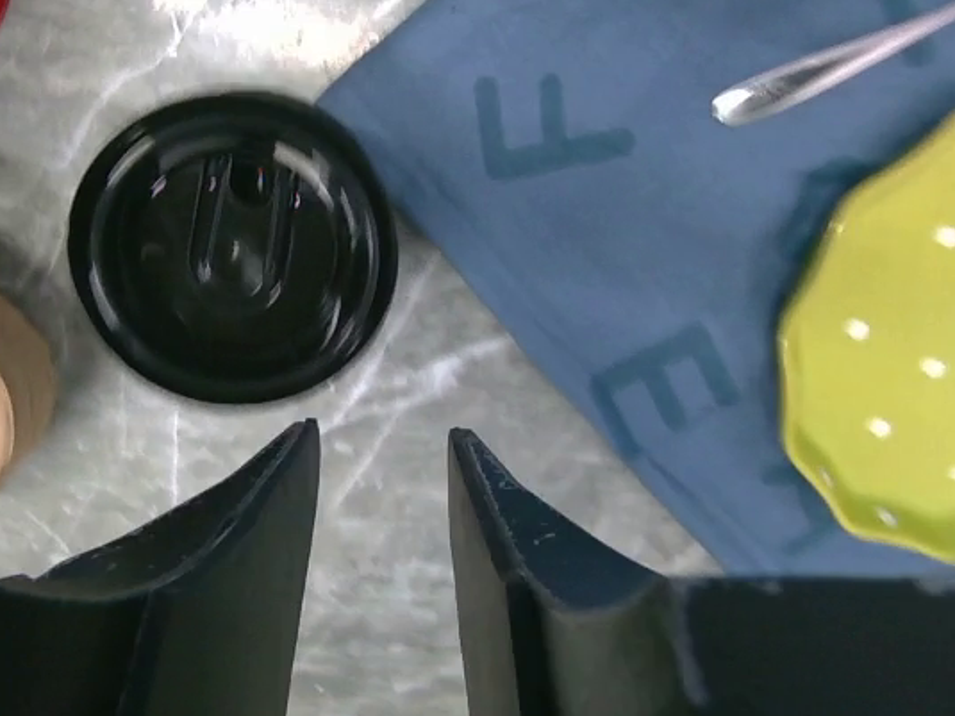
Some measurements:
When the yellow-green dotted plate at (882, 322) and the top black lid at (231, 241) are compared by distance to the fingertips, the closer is the top black lid.
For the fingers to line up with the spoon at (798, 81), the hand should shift 14.7 cm to the right.
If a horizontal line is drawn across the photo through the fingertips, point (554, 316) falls above it.
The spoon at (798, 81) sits 25.5 cm from the camera.
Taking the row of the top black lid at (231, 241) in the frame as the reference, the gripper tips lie below it.
